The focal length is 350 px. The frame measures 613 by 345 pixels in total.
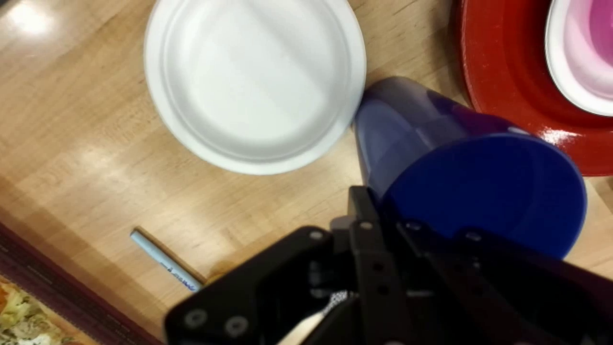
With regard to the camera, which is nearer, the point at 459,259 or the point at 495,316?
the point at 495,316

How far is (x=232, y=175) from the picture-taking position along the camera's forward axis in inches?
11.86

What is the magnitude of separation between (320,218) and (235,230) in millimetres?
80

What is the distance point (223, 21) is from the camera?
241mm

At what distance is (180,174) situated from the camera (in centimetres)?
30.0

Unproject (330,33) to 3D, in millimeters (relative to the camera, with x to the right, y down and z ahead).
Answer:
(16, -97, 244)

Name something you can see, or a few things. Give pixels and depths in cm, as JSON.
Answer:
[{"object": "marker", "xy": [165, 259], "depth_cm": 33.0}, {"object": "white plate", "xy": [254, 86], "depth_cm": 26.1}]

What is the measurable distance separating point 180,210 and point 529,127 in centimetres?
29.7

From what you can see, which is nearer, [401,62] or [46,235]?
[401,62]

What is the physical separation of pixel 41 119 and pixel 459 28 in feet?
1.043

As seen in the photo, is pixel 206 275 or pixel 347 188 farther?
pixel 206 275

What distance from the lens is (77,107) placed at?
0.900 feet

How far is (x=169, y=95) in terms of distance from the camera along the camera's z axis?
0.252 m

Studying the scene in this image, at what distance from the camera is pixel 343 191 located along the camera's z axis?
0.310 metres

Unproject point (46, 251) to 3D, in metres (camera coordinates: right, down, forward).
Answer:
(-0.245, 0.075, 0.332)

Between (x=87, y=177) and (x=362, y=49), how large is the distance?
249mm

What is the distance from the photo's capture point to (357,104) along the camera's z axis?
0.260 m

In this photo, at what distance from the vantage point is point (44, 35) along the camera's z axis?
252 mm
